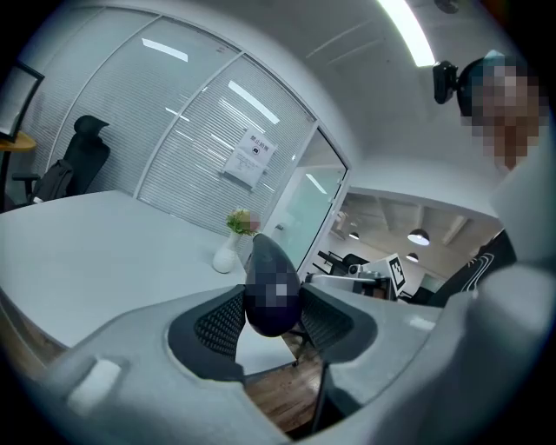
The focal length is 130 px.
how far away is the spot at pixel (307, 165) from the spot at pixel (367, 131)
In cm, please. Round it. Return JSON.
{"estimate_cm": 167}
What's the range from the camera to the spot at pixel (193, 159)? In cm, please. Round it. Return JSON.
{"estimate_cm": 89}
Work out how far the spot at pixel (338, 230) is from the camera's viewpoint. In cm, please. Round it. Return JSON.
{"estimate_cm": 500}
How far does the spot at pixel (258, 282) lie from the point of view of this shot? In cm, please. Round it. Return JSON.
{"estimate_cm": 10}
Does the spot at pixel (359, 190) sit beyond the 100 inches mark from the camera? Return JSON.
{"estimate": false}
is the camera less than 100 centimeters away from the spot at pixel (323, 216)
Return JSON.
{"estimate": false}
